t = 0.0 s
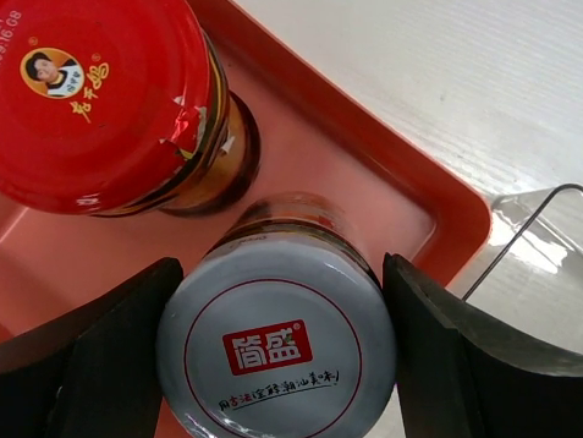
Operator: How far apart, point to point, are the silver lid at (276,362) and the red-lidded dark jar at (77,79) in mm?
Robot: ~82 mm.
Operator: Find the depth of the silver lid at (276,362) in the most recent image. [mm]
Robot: ~115 mm.
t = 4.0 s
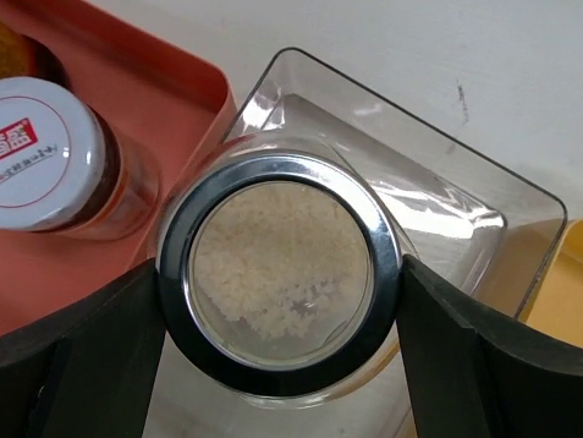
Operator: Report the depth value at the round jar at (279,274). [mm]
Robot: ~133 mm.
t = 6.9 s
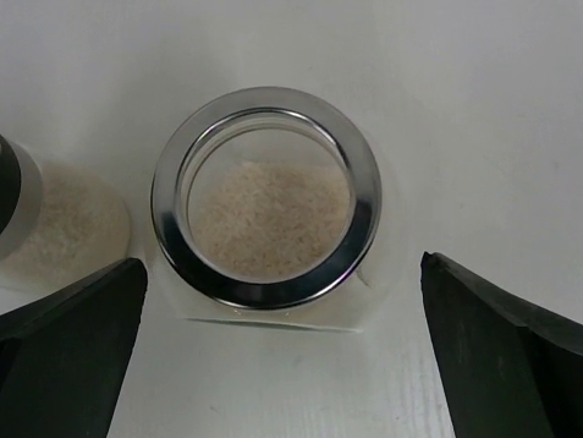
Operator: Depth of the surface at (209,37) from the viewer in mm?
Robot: ~265 mm.
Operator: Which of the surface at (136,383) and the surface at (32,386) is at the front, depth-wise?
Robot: The surface at (32,386).
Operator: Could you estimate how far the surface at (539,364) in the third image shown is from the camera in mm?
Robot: ~77 mm.
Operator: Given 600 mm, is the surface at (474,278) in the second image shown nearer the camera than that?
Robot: Yes.
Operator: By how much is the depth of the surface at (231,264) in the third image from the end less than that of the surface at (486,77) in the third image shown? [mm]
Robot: 140 mm.
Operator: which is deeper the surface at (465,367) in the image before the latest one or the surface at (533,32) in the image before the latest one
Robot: The surface at (533,32) in the image before the latest one.
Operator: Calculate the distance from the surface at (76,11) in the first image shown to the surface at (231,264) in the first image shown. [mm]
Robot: ~71 mm.
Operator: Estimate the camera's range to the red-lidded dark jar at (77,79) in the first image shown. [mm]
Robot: ~114 mm.
